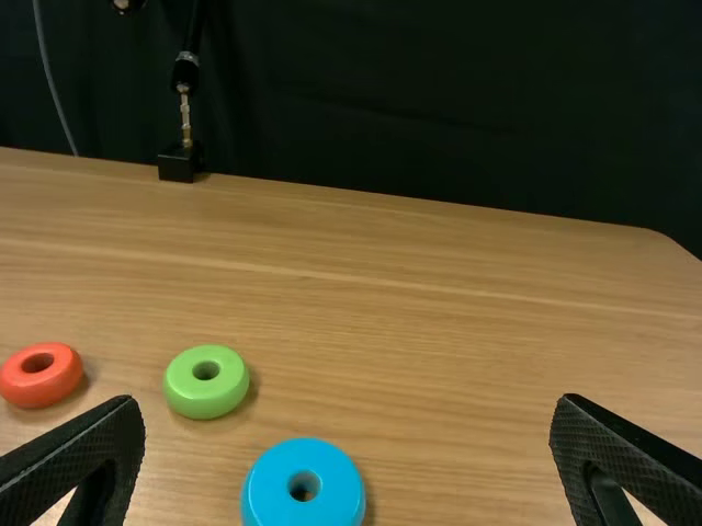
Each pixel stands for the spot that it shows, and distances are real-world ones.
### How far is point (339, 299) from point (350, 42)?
about 41.5 cm

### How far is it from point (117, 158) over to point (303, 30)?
about 36.5 cm

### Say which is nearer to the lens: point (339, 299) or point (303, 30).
point (339, 299)

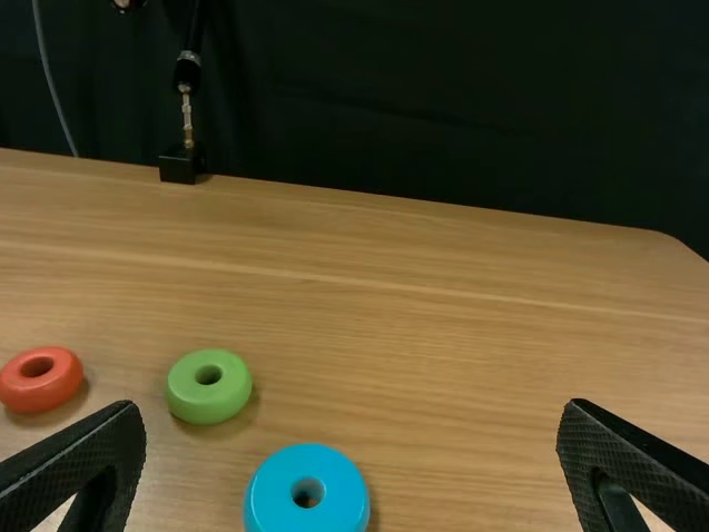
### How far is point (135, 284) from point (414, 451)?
about 27.0 cm

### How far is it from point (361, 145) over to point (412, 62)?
about 13.9 cm

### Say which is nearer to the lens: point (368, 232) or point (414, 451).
point (414, 451)

